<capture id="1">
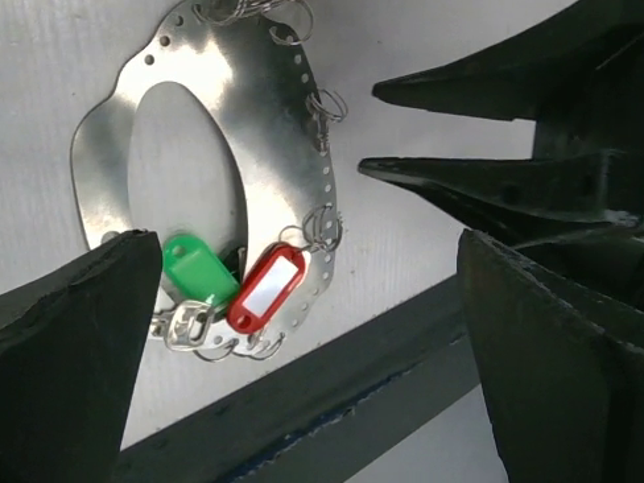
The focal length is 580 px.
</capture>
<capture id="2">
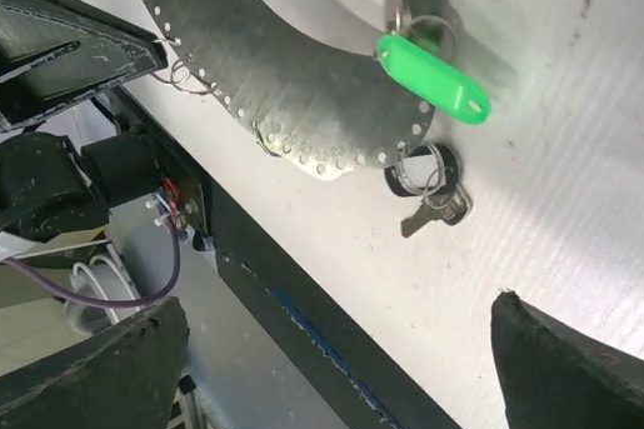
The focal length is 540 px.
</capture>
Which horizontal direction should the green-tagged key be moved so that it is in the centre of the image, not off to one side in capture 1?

Right.

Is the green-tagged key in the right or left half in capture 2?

Right.

